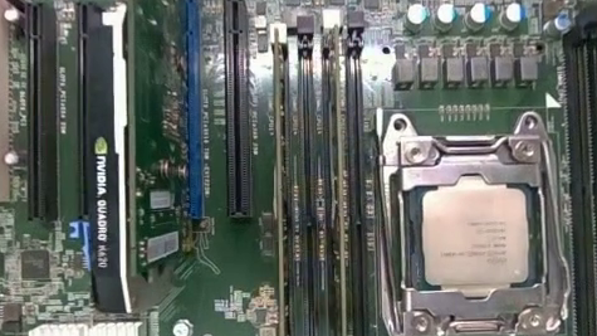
Query: Which way would a fan aimed from the square CPU socket near (471, 239) at the ram near (343, 190) push the air, right or left as seen by the camera?
Result: Left
Query: Listing the square CPU socket near (471, 239) and the ram near (343, 190) by position from left to right, someone accidentally reversed the order. Which ended up first, the square CPU socket near (471, 239) or the ram near (343, 190)?
Result: The square CPU socket
